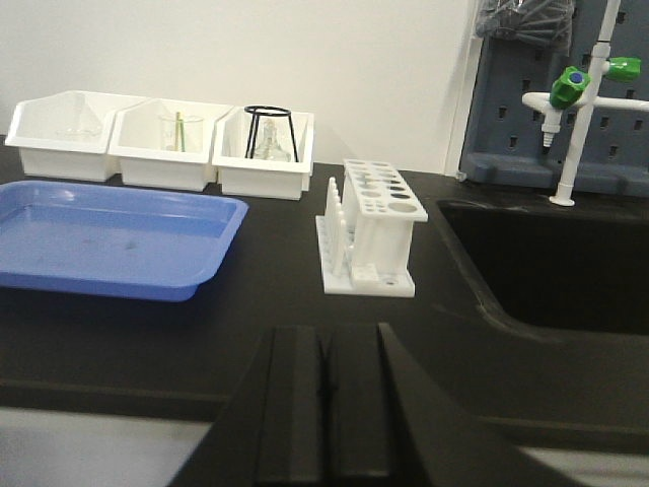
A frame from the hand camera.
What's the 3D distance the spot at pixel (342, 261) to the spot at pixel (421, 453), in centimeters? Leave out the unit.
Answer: 49.1
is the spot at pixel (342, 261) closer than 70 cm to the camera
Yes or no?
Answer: yes
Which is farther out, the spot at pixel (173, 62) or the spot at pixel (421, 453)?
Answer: spot at pixel (173, 62)
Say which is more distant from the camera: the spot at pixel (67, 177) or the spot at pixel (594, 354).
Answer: spot at pixel (67, 177)
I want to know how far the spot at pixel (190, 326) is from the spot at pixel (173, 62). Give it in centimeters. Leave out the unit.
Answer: 71.4
